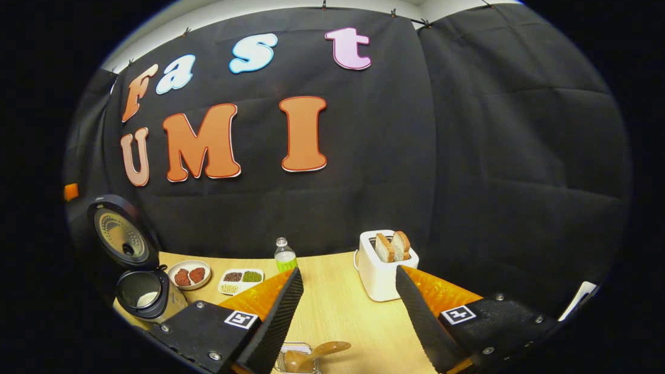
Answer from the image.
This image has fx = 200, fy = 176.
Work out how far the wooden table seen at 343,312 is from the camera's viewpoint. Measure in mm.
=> ~399 mm
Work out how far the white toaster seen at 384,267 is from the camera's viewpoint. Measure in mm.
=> ~385 mm
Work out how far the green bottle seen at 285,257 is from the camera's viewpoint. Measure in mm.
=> ~483 mm
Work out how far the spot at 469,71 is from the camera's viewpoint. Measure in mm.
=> ~471 mm
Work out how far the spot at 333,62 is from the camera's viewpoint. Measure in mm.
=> ~595 mm
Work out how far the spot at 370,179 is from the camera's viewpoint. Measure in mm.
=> ~727 mm
